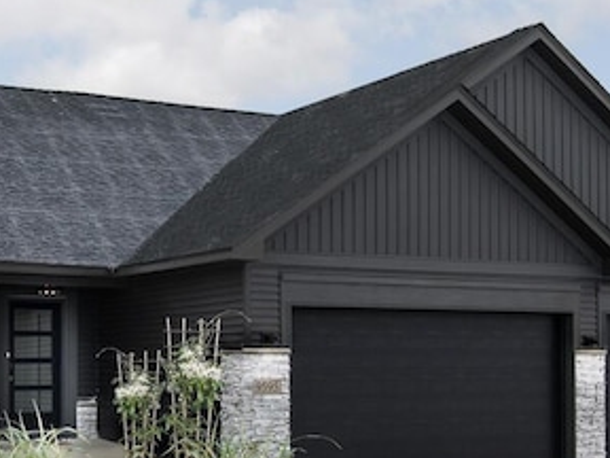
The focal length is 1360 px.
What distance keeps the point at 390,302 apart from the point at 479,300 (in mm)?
1536

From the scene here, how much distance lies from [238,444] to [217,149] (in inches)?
378

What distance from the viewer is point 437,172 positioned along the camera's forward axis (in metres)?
19.5

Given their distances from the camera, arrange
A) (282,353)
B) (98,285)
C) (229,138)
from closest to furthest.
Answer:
(282,353) → (98,285) → (229,138)

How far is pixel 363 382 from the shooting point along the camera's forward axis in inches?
745

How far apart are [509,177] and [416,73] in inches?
99.4

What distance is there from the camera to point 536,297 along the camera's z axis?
2026 centimetres

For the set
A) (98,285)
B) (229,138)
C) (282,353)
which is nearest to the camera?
(282,353)

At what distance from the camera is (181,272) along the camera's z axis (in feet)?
64.2

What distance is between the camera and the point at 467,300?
19.7m

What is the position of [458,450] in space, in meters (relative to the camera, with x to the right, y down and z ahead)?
(2.15, 3.12, 19.61)

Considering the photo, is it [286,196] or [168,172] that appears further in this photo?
[168,172]

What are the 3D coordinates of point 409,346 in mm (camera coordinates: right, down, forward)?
(1459, 1645, 19359)

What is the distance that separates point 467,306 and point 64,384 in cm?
677

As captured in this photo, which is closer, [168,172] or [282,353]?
[282,353]

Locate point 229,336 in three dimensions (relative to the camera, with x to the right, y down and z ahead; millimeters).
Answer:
(-990, 1404, 17904)

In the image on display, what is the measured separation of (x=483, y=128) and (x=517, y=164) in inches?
32.6

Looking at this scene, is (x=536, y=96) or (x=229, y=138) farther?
(x=229, y=138)

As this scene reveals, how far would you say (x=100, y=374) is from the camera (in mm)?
22167

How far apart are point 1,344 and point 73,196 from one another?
2.84 metres

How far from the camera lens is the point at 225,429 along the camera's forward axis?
17.7 metres

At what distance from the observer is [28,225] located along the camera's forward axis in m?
21.0

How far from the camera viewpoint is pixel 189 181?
24.3 meters
